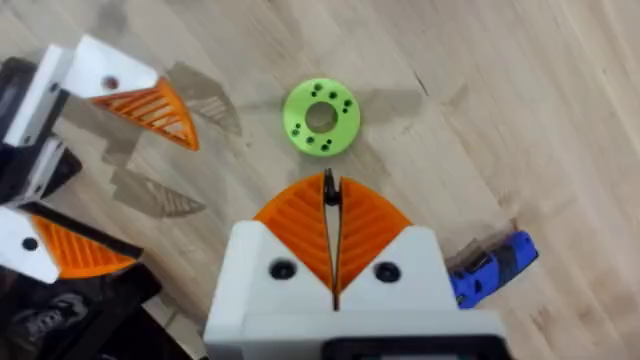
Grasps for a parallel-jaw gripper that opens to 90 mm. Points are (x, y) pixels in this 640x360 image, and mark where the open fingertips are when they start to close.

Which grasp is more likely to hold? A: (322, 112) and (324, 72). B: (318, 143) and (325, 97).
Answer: A

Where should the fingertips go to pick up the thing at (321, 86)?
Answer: [[289, 149], [319, 119]]

